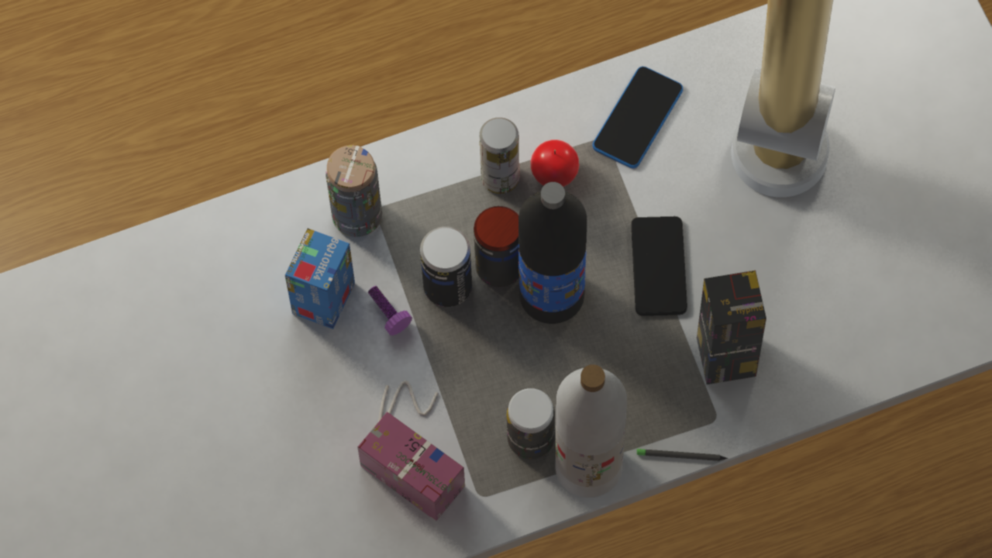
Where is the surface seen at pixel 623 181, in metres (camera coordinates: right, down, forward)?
(0.175, -0.133, 4.006)

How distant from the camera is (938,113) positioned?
4043 mm

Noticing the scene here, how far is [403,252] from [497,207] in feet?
0.585

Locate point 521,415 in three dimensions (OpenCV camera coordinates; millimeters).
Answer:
(32, 175, 3754)

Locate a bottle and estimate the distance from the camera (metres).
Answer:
[552, 254], 3.719 metres

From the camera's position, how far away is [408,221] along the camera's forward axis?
13.078ft

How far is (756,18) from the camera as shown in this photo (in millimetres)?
4109

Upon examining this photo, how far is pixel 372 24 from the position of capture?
4.976m

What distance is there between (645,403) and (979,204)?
543 millimetres

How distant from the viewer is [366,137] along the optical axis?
488.7cm

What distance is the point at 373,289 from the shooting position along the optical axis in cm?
391.7

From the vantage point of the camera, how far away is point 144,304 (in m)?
3.941

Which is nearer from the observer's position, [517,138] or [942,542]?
[517,138]

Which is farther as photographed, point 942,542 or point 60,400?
point 942,542

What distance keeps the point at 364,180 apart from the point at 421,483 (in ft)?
1.340

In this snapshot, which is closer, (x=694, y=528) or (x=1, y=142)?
(x=694, y=528)

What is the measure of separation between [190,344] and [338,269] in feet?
0.803

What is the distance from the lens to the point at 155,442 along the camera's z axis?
3.859m
